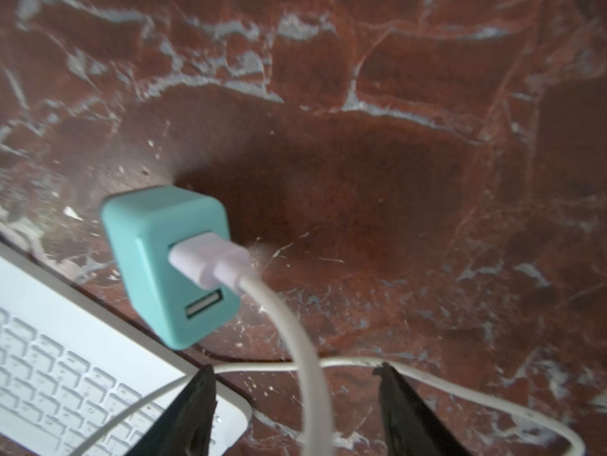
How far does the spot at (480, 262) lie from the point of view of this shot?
103 mm

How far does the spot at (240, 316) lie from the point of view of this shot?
124 mm

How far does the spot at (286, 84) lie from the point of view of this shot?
90 mm

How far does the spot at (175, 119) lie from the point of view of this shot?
97 mm

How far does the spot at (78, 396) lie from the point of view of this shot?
150 mm

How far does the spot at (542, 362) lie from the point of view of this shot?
114 mm

